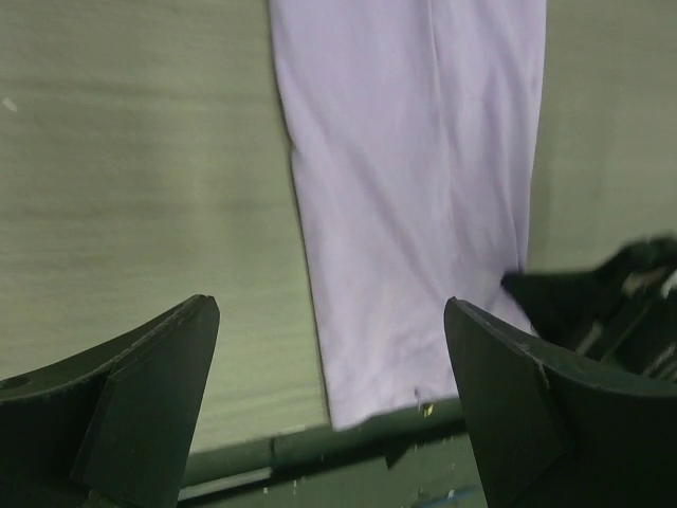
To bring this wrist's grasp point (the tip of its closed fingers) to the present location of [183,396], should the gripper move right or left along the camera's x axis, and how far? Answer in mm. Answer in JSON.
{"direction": "left", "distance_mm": 40}

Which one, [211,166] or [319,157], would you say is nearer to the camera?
[211,166]

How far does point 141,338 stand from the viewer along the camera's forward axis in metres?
0.100

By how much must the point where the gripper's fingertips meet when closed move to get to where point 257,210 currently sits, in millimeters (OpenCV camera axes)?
(-49, -48, 117)

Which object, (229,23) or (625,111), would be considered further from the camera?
(625,111)

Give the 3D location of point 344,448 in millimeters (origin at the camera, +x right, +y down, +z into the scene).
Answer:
(4, 155, 334)

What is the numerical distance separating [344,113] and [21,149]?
0.182m

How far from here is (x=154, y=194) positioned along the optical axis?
0.241 m

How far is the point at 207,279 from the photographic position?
0.856 ft

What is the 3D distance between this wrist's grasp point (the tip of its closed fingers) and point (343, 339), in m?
0.164

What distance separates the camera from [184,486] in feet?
0.945

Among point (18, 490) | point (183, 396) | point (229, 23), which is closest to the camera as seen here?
point (18, 490)

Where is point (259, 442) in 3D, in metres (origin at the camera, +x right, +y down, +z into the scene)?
(-0.058, 0.136, 0.301)

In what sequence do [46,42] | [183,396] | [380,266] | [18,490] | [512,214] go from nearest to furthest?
[18,490]
[183,396]
[46,42]
[380,266]
[512,214]

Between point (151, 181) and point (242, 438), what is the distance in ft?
0.599

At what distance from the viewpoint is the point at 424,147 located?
0.989 ft

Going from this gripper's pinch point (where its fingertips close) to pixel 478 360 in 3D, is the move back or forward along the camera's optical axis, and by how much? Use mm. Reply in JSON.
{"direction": "back", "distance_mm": 35}

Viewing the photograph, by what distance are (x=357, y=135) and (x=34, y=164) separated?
18.6 centimetres

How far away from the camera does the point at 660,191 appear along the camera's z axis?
43.2 cm

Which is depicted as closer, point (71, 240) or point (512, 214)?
point (71, 240)

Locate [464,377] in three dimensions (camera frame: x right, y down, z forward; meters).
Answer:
(0.038, 0.037, 0.126)

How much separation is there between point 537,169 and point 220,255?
27.5cm

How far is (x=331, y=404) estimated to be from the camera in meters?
0.312

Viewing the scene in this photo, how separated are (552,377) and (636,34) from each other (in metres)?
0.443

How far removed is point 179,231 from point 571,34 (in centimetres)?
35.4

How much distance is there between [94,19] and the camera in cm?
21.5

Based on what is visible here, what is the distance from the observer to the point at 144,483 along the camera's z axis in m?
0.092
